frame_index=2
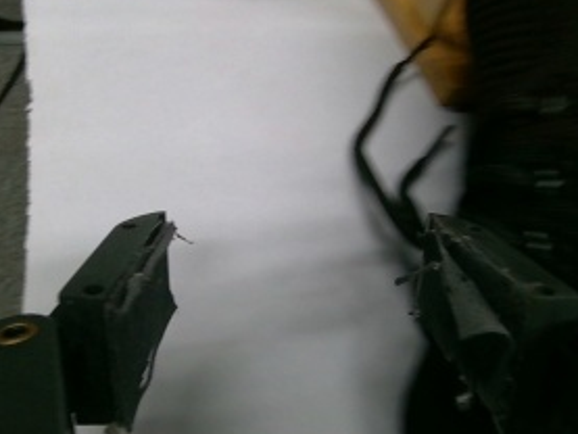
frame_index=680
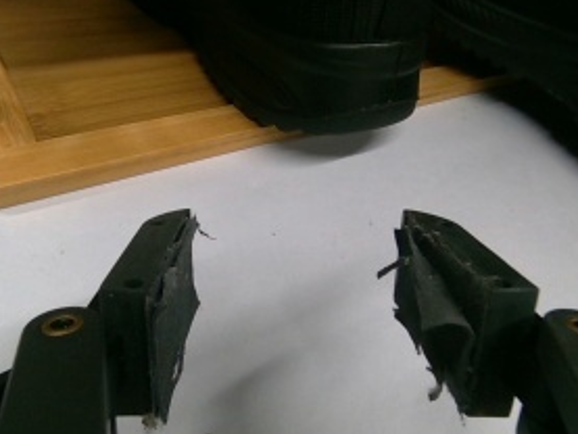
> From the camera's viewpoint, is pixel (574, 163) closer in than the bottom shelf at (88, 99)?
Nope.
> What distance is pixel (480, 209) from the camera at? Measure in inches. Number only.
8.2
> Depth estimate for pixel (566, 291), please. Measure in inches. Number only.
7.3
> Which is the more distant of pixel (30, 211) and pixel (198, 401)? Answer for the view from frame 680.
pixel (30, 211)
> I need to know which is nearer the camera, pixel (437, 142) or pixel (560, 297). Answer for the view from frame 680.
pixel (560, 297)
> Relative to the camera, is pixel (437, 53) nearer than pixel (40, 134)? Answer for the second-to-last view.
Nope.
